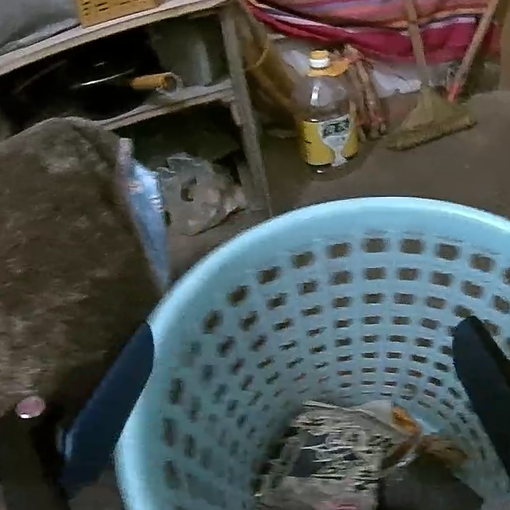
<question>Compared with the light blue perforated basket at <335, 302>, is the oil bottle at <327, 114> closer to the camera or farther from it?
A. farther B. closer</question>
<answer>A</answer>
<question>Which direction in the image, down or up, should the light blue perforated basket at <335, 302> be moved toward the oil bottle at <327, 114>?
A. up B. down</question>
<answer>A</answer>
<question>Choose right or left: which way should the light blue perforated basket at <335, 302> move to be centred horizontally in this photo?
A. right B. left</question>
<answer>B</answer>
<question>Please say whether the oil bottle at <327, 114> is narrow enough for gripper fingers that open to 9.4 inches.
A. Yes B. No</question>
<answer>A</answer>
